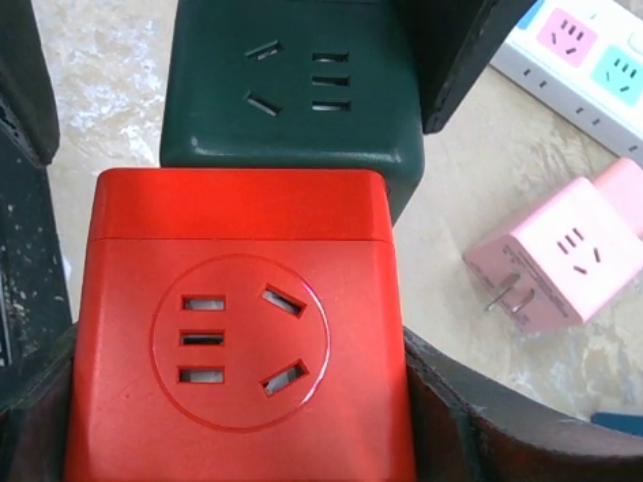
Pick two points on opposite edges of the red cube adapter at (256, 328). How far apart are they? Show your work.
Actual span ≈ 5.9 cm
Edges: (78, 328), (401, 328)
Span in the image = 401 − 78 = 323 px
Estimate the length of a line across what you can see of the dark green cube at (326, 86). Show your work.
Actual span ≈ 5.5 cm
Edges: (171, 68), (417, 98)
Span in the image = √((417 − 171)² + (98 − 68)²) = 248 px
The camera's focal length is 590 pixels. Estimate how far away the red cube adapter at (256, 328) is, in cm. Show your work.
Depth = focal length × actual span / span in the image = 590 × 5.9 / 323 = 10.8 cm
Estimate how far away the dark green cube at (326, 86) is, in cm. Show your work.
Depth = focal length × actual span / span in the image = 590 × 5.5 / 248 = 13.1 cm
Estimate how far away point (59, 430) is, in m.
0.094
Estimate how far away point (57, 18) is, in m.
0.378
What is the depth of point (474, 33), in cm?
11.8
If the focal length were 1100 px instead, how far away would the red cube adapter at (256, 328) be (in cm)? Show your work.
Depth = focal length × actual span / span in the image = 1100 × 5.9 / 323 = 20.1 cm
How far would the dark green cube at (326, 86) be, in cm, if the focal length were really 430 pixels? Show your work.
Depth = focal length × actual span / span in the image = 430 × 5.5 / 248 = 9.5 cm
